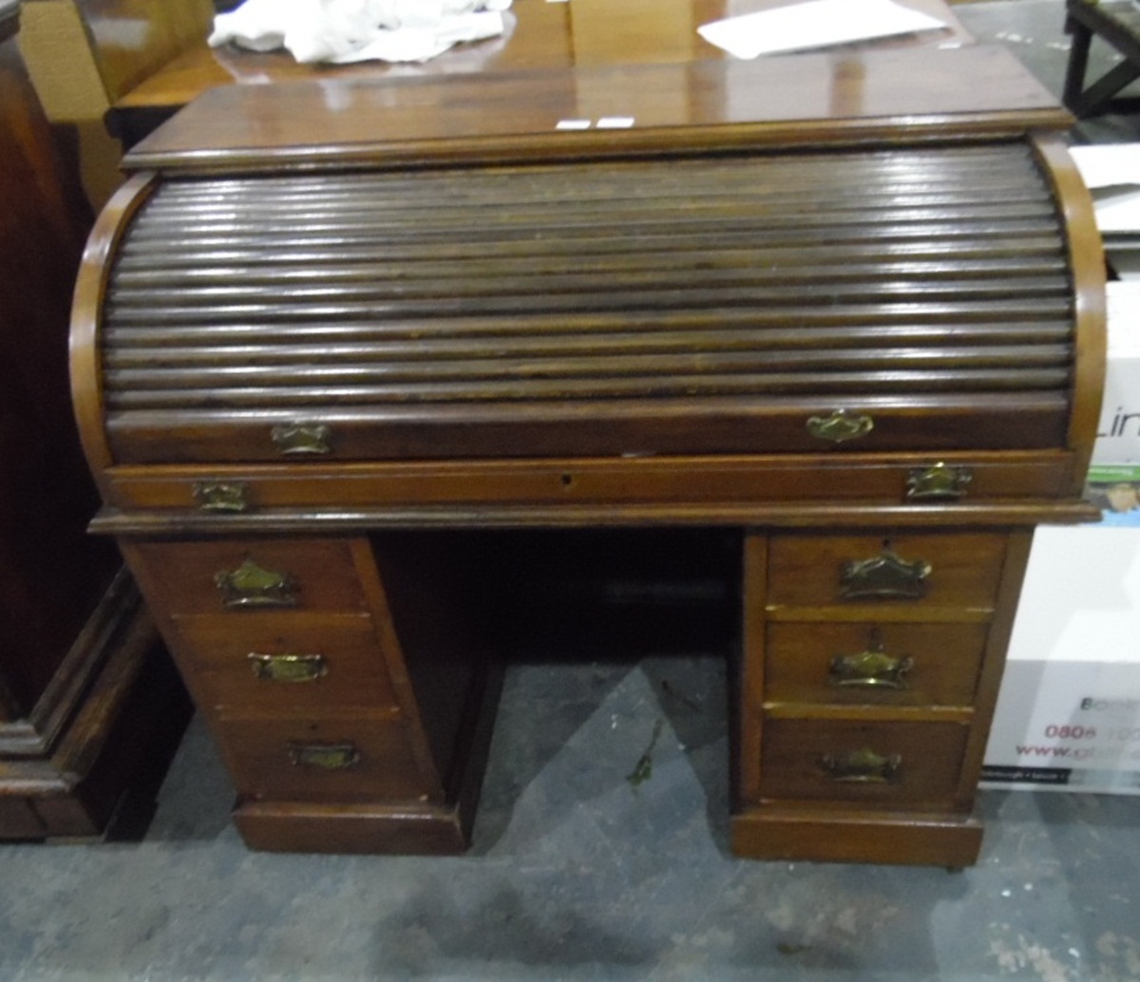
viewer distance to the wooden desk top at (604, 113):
204 centimeters
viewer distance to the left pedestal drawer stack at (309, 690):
222 centimeters
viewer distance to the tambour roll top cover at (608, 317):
186 centimeters
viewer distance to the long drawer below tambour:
189 centimeters
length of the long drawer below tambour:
115 centimeters
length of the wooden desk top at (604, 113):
119 centimeters
